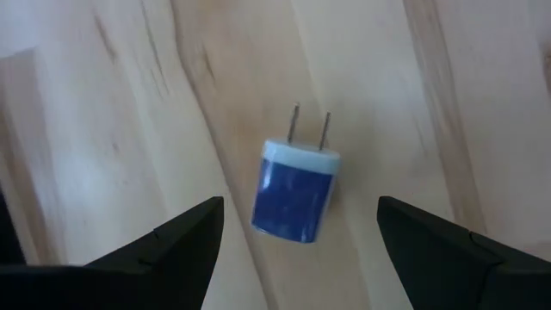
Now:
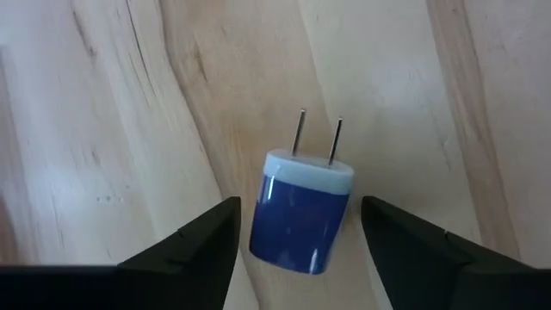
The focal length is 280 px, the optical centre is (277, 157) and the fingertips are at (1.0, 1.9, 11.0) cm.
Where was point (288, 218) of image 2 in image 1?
[285, 195]
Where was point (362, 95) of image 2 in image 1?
[350, 92]
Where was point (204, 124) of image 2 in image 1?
[211, 117]
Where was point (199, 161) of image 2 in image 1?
[207, 150]
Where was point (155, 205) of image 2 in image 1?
[167, 190]
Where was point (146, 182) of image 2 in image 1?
[160, 169]
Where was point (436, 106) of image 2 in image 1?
[415, 104]
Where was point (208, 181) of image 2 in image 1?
[215, 168]
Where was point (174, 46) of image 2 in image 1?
[185, 49]
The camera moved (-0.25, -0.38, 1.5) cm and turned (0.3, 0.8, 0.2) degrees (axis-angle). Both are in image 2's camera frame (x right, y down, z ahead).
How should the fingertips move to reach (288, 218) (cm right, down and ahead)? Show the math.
In image 1: (285, 195)
Lens distortion: small
Corrected for the turn = (285, 195) rotated by (-0.3, -0.8, -0.2) degrees = (281, 196)
Disparity in y = 196 − 218 = -22 px
Pixels from centre = 196 − 157 = 39 px
Depth = (focal length × move down − pixels from centre × move ahead) ÷ disparity = (280 × (-0.38) − 39 × 1.5) ÷ (-22) = (-106.4 − 58.5) ÷ (-22) = -164.9 ÷ (-22) = 7.5 cm
Right of the camera = (x − centre x) × depth ÷ focal length = (288 − 277) × 7.5 ÷ 280 = 0.3 cm
Down from the camera = (y − centre y) × depth ÷ focal length = (218 − 157) × 7.5 ÷ 280 = 1.6 cm
From the fingertips = (right, down, depth) − fingertips = (0.3, 1.6, 7.5) − (1.0, 1.9, 11.0) = (-0.7, -0.3, -3.5) cm
If I closed now, would that point be between the fingertips? maybe
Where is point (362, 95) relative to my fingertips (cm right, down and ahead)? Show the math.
In image 1: (350, 92)
Lens distortion: small
Corrected for the turn = (350, 92) rotated by (-0.3, -0.8, -0.2) degrees = (346, 94)
Disparity in x = 346 − 362 = -16 px
Pixels from centre = 346 − 277 = 69 px
Depth = (focal length × move right − pixels from centre × move ahead) ÷ disparity = (280 × (-0.25) − 69 × 1.5) ÷ (-16) = (-70 − 103.5) ÷ (-16) = -173.5 ÷ (-16) = 10.8 cm
Right of the camera = (x − centre x) × depth ÷ focal length = (362 − 277) × 10.8 ÷ 280 = 3.3 cm
Down from the camera = (y − centre y) × depth ÷ focal length = (95 − 157) × 10.8 ÷ 280 = -2.4 cm
From the fingertips = (right, down, depth) − fingertips = (3.3, -2.4, 10.8) − (1.0, 1.9, 11.0) = (2.3, -4.3, -0.2) cm
If I closed now, would that point be between the fingertips? no
